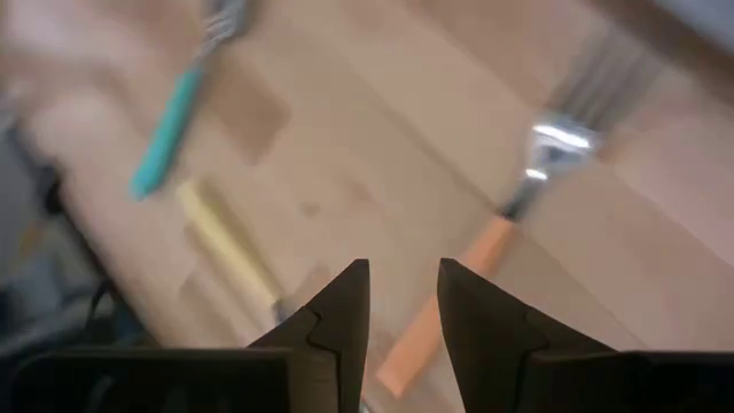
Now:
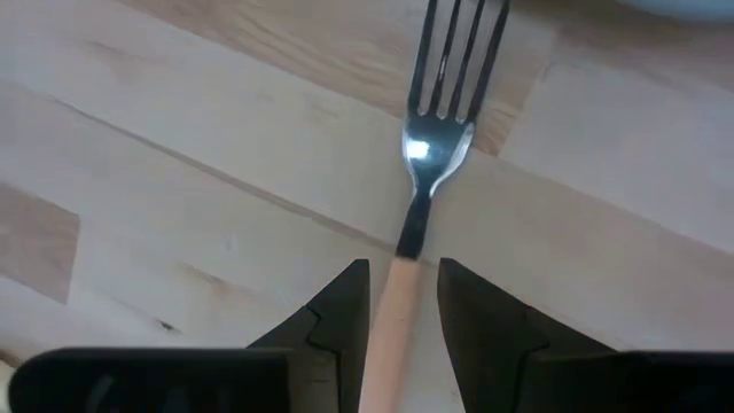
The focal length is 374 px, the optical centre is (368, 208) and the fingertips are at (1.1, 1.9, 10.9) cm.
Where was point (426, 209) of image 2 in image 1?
[535, 189]
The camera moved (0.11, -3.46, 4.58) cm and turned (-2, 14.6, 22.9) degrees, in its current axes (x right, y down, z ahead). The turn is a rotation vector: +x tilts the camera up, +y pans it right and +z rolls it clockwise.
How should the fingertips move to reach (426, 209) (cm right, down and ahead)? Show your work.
Same point in image 1: (535, 189)
Lens distortion: small
With the camera's turn undone = (535, 189) rotated by (2, -14.6, -22.9) degrees = (412, 137)
Disparity in y = 137 - 209 = -72 px
Pixels from centre = 137 - 208 = -71 px
Depth = (focal length * move down - pixels from centre * move ahead) / disparity = (374 * (-3.46) - (-71) * 4.58) / (-72) = (-1294.04 - (-325.18)) / (-72) = -968.86 / (-72) = 13.5 cm
Right of the camera = (x - centre x) * depth / focal length = (426 - 368) * 13.5 / 374 = 2.1 cm
Down from the camera = (y - centre y) * depth / focal length = (209 - 208) * 13.5 / 374 = 0.0 cm
Offset = (right, down, depth) - fingertips = (2.1, 0.0, 13.5) - (1.1, 1.9, 10.9) = (1.0, -1.9, 2.6) cm
If I closed now, would that point be between the fingertips? no
